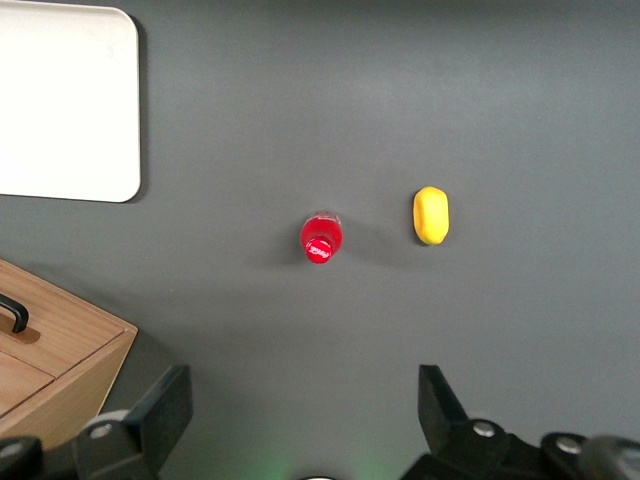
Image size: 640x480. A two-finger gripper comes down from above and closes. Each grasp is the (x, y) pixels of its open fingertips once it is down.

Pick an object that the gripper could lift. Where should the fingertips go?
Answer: [[406, 214], [450, 214]]

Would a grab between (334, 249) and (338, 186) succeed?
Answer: No

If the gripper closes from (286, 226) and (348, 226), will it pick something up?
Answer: No

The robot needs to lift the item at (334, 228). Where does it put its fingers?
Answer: [[287, 237], [351, 248]]

